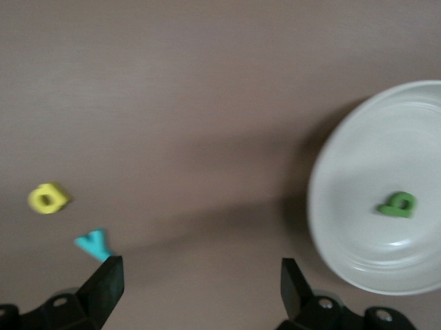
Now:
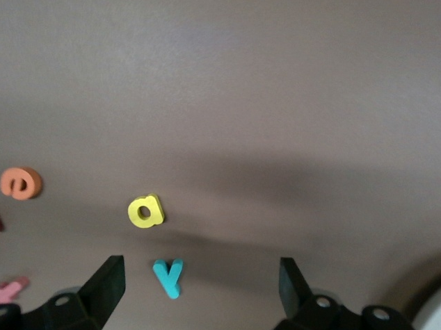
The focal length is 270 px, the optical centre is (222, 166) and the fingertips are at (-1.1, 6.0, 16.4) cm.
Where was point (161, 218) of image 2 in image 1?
[65, 200]
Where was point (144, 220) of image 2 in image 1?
[51, 206]
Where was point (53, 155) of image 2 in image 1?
out of view
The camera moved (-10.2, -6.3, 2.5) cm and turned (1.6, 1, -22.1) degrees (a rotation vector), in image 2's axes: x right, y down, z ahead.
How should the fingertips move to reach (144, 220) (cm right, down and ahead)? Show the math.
Same point in image 1: (51, 206)
Lens distortion: small
Without the rotation = (51, 206) rotated by (-1.6, -1, 22.1) degrees = (40, 145)
Shift in x = 40 - 144 = -104 px
Pixels from centre = 40 - 222 = -182 px
Depth = (focal length * move right - pixels from centre * move ahead) / shift = (270 * (-10.2) - (-182) * 2.5) / (-104) = (-2754 - (-455)) / (-104) = -2299 / (-104) = 22.1 cm
Right of the camera = (x - centre x) * depth / focal length = (144 - 222) * 22.1 / 270 = -6.4 cm
Down from the camera = (y - centre y) * depth / focal length = (220 - 166) * 22.1 / 270 = 4.4 cm
Offset = (right, down, depth) - fingertips = (-6.4, 4.4, 22.1) - (-1.1, 6.0, 16.4) = (-5.3, -1.6, 5.7) cm
Would the fingertips close on that exact spot? no
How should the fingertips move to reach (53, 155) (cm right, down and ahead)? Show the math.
Same point in image 1: out of view, so can't triangulate
Depth: about 20.9 cm
Right of the camera = (x - centre x) * depth / focal length = (53 - 222) * 20.9 / 270 = -13.1 cm
Down from the camera = (y - centre y) * depth / focal length = (155 - 166) * 20.9 / 270 = -0.9 cm
Offset = (right, down, depth) - fingertips = (-13.1, -0.9, 20.9) - (-1.1, 6.0, 16.4) = (-12.0, -6.9, 4.5) cm
Would the fingertips close on that exact spot? no
